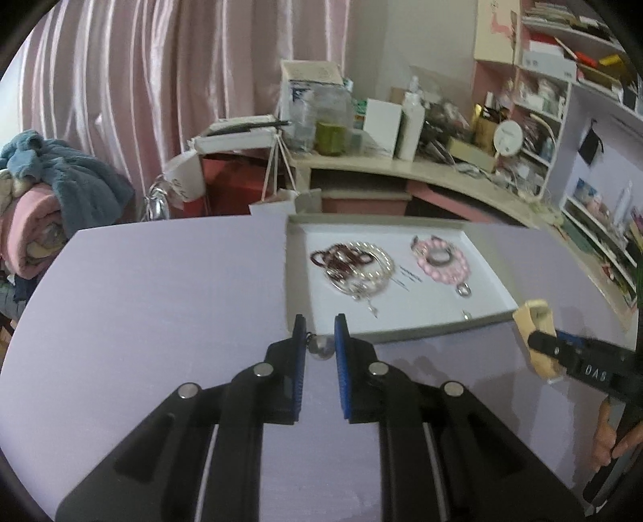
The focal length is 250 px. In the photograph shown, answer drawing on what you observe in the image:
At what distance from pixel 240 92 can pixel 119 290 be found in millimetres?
804

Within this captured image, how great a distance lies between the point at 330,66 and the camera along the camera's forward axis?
63.3 centimetres

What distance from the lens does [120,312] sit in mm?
210

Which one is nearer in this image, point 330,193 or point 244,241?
point 244,241

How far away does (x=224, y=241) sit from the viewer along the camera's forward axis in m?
0.320

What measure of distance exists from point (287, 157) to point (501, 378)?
614 millimetres

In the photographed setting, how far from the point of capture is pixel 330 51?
686 mm

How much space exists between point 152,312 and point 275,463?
195 millimetres

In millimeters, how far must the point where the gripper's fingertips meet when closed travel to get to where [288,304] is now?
118

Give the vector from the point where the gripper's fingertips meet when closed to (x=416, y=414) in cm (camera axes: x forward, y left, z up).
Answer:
(-7.9, -2.5, -0.5)

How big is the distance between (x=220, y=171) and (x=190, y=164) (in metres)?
0.158

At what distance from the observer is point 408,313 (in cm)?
25.1

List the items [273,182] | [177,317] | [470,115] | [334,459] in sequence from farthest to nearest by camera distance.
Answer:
[470,115], [273,182], [177,317], [334,459]

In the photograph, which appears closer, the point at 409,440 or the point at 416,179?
the point at 409,440

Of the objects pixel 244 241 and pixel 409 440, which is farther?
pixel 244 241

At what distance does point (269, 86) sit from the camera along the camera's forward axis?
0.750 m

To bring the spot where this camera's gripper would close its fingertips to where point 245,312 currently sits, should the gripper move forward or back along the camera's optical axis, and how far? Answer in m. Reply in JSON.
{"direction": "forward", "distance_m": 0.106}

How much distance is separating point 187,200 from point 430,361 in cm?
58.9

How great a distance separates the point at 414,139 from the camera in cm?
70.1

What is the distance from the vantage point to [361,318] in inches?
9.55

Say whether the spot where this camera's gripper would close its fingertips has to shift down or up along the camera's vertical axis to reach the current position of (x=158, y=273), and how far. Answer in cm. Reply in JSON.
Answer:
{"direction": "up", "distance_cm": 2.1}

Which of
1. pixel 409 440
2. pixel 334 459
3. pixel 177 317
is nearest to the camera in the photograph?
pixel 409 440

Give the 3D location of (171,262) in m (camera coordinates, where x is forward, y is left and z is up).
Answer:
(0.281, 0.195, 0.001)

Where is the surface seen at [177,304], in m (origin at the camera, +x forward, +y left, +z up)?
(0.232, 0.155, -0.046)

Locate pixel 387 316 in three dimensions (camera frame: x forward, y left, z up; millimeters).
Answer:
(246, -70, -56)

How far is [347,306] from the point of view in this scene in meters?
0.253

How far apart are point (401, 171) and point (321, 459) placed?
71.1cm
